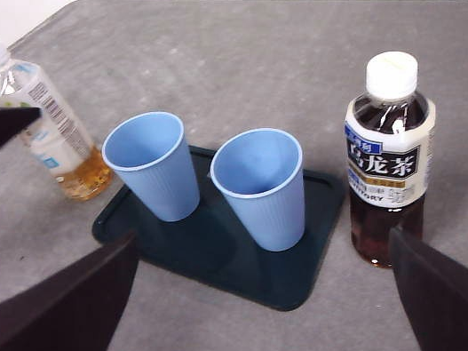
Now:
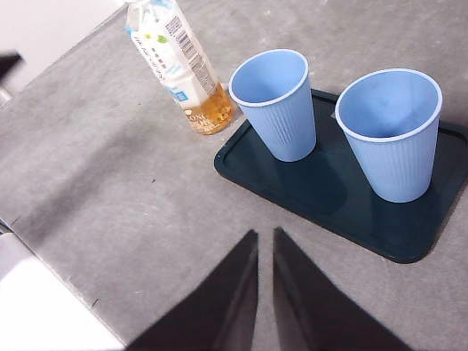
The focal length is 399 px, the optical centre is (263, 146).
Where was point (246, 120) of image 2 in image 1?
[124, 184]
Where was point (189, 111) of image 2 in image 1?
[61, 178]
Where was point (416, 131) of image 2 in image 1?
[282, 185]
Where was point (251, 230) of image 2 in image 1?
[135, 300]
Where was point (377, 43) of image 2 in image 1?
[252, 100]
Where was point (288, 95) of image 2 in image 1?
[164, 157]
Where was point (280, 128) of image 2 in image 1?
[160, 189]
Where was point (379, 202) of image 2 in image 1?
[262, 252]
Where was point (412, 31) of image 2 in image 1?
[281, 90]
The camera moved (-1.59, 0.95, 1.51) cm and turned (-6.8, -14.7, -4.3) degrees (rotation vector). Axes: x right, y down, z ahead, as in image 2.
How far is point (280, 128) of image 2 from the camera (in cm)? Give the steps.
Match in image 1: (160, 189)
Lens distortion: small
Without the rotation = (160, 189) rotated by (6.8, 14.7, 4.3) degrees = (264, 137)
Disparity in x = 264 − 280 = -16 px
Pixels from centre = 264 − 263 = 1 px
Depth = (focal length × move right − pixels from centre × move ahead) / disparity = (399 × (-1.59) − 1 × 1.51) / (-16) = (-634.41 − 1.51) / (-16) = -635.92 / (-16) = 39.7 cm
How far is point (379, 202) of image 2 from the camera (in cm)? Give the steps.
Match in image 1: (262, 252)
Lens distortion: small
Without the rotation = (262, 252) rotated by (6.8, 14.7, 4.3) degrees = (359, 208)
Disparity in x = 359 − 379 = -20 px
Pixels from centre = 359 − 263 = 96 px
Depth = (focal length × move right − pixels from centre × move ahead) / disparity = (399 × (-1.59) − 96 × 1.51) / (-20) = (-634.41 − 144.96) / (-20) = -779.37 / (-20) = 39.0 cm
